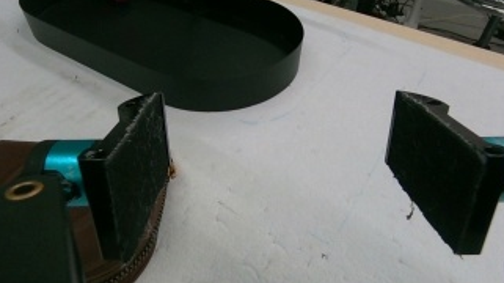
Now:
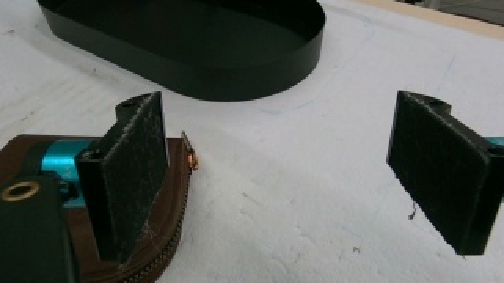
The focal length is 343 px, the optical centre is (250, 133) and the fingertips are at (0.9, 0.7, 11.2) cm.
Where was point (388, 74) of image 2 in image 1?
[362, 88]
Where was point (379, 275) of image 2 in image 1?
[344, 281]
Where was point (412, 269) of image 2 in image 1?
[375, 275]
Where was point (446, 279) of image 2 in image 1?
out of view
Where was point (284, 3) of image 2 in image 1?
[265, 17]
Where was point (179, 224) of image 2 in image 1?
[155, 230]
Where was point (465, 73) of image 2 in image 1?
[434, 88]
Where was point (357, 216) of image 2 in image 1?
[326, 224]
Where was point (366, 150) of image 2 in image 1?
[339, 160]
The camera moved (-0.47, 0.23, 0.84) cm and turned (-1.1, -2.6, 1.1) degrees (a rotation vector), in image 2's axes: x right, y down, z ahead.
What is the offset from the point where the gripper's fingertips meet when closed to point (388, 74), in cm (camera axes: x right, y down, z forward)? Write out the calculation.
Match in image 1: (362, 88)
Lens distortion: small
With the camera's turn undone = (362, 88) rotated by (1.1, 2.6, -1.1) degrees = (379, 78)
Shift in x = 379 - 388 = -9 px, too small to triangulate
Depth ≈ 26.8 cm
Right of the camera = (x - centre x) × depth / focal length = (388 - 250) × 26.8 / 343 = 10.8 cm
Down from the camera = (y - centre y) × depth / focal length = (74 - 133) × 26.8 / 343 = -4.6 cm
From the fingertips = (right, down, depth) - fingertips = (10.8, -4.6, 26.8) - (0.9, 0.7, 11.2) = (9.9, -5.3, 15.6) cm
Is that point where the fingertips would close? no
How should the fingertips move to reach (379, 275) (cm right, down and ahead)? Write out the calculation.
Match in image 1: (344, 281)
Lens distortion: small
With the camera's turn undone = (344, 281) rotated by (1.1, 2.6, -1.1) degrees = (363, 273)
Shift in x = 363 - 379 = -16 px
Pixels from centre = 363 - 250 = 113 px
Depth = (focal length × move right - pixels from centre × move ahead) / shift = (343 × (-0.47) - 113 × 0.84) / (-16) = (-161.21 - 94.92) / (-16) = -256.13 / (-16) = 16.0 cm
Right of the camera = (x - centre x) × depth / focal length = (379 - 250) × 16.0 / 343 = 6.0 cm
Down from the camera = (y - centre y) × depth / focal length = (275 - 133) × 16.0 / 343 = 6.6 cm
From the fingertips = (right, down, depth) - fingertips = (6.0, 6.6, 16.0) - (0.9, 0.7, 11.2) = (5.1, 5.9, 4.8) cm
Is that point where the fingertips would close? no
